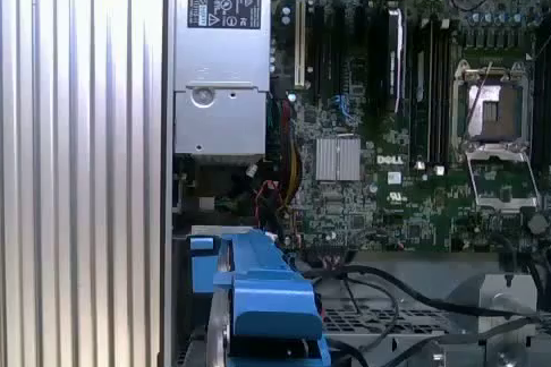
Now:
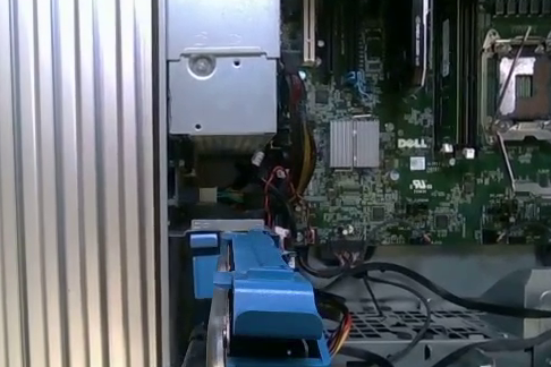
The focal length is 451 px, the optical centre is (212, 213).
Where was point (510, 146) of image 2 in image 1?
[478, 164]
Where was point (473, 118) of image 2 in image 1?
[444, 138]
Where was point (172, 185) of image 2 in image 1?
[176, 195]
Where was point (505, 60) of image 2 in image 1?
[474, 88]
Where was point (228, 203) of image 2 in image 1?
[224, 210]
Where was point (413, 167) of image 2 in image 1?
[390, 181]
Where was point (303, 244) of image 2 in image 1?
[290, 247]
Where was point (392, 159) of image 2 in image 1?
[372, 173]
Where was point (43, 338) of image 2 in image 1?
[56, 326]
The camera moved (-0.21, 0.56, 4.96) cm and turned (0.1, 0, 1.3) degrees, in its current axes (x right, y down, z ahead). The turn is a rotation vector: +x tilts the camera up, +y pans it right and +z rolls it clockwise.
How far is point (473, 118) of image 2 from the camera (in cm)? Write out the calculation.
Same point in image 1: (444, 138)
Lens distortion: small
Corrected for the turn = (444, 138) rotated by (-0.1, 0, -1.3) degrees = (442, 134)
Shift in x = 442 - 473 = -31 px
Pixels from centre = 442 - 212 = 230 px
Depth = (focal length * move right - pixels from centre * move ahead) / shift = (451 * (-0.21) - 230 * 4.96) / (-31) = (-94.71 - 1140.8) / (-31) = -1235.51 / (-31) = 39.9 cm
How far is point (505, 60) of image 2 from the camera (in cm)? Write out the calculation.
Same point in image 1: (474, 88)
Lens distortion: small
Corrected for the turn = (474, 88) rotated by (-0.1, 0, -1.3) degrees = (471, 83)
Shift in x = 471 - 505 = -34 px
Pixels from centre = 471 - 212 = 259 px
Depth = (focal length * move right - pixels from centre * move ahead) / shift = (451 * (-0.21) - 259 * 4.96) / (-34) = (-94.71 - 1284.64) / (-34) = -1379.35 / (-34) = 40.6 cm
